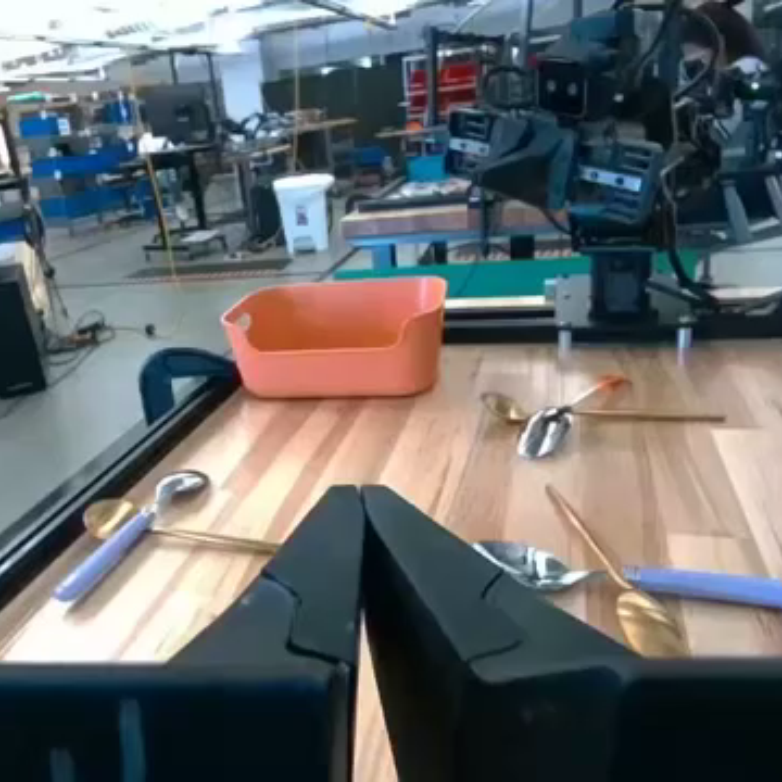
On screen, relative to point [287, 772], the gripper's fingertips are higher.
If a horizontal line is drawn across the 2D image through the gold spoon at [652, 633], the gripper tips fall above it.
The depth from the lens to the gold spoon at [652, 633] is 33 centimeters.
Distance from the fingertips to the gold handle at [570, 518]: 35 centimeters.
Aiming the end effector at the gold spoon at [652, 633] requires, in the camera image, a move down.
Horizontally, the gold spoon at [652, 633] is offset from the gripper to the right.
